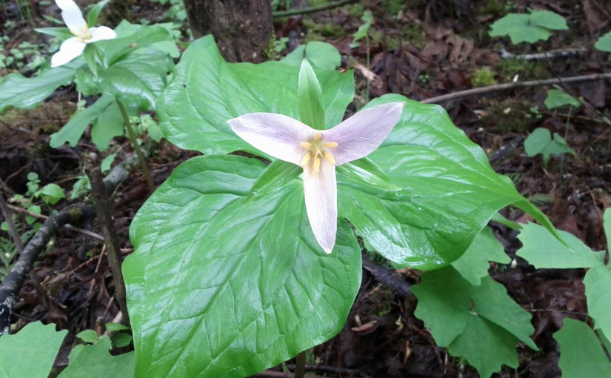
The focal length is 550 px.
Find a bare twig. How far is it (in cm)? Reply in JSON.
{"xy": [107, 230], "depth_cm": 39.2}
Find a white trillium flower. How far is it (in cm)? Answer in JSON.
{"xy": [319, 154], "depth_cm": 28.0}
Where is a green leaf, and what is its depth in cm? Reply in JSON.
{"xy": [425, 191], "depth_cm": 30.6}
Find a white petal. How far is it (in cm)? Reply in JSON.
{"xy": [321, 203], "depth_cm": 27.1}
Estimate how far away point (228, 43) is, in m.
0.473
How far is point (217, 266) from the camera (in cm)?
29.3
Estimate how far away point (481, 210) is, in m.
0.292
